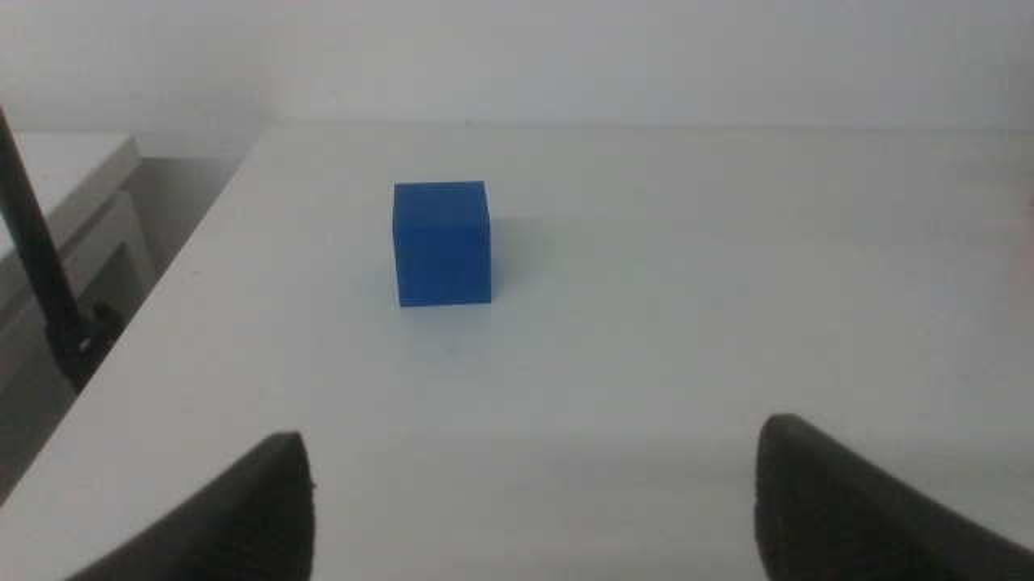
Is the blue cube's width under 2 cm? no
